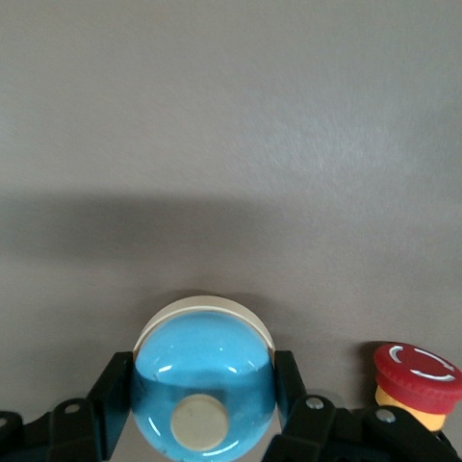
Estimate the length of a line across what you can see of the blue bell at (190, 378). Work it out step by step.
Real size ≈ 5.3 cm
Edge pixels: (132, 378), (275, 378)
Apparent size = 275 − 132 = 143 px
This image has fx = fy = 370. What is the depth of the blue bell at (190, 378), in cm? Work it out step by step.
Distance = focal length × real size ÷ apparent size = 370 × 5.3 ÷ 143 = 13.7 cm
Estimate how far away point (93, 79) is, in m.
0.169
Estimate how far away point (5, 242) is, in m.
0.178
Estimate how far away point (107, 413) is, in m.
0.121
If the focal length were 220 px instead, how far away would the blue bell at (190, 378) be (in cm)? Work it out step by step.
Distance = focal length × real size ÷ apparent size = 220 × 5.3 ÷ 143 = 8.2 cm
